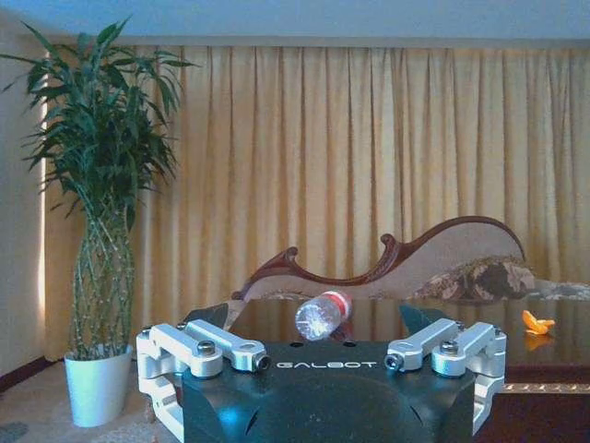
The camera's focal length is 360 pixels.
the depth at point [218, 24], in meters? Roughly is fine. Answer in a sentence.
From the lens, point [218, 24] is about 2.36m away.
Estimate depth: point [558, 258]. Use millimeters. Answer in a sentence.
Point [558, 258] is at a depth of 2589mm.
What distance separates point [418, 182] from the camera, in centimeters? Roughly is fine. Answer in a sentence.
From where the picture was taken, point [418, 182] is about 265cm away.
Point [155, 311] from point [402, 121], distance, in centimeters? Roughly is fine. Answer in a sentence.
Going straight from point [155, 311] to point [402, 121] covers 226cm.
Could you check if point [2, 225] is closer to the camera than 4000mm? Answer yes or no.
Yes.
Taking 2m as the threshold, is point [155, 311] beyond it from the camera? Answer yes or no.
Yes.
